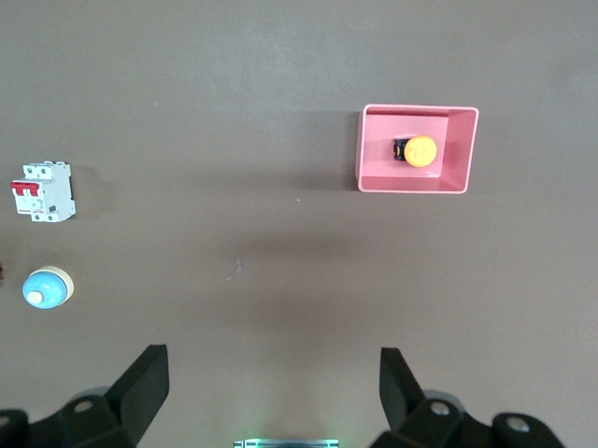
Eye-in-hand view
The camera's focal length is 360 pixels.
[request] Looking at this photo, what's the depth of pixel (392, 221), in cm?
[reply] around 55.6 centimeters
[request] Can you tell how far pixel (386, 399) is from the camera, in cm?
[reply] around 13.7 centimeters
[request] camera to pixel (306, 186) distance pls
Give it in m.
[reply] around 0.535 meters
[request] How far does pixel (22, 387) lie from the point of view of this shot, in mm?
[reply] around 619 millimeters
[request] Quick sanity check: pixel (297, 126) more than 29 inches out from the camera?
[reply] no
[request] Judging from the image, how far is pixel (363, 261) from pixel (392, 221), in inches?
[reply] around 3.1 inches
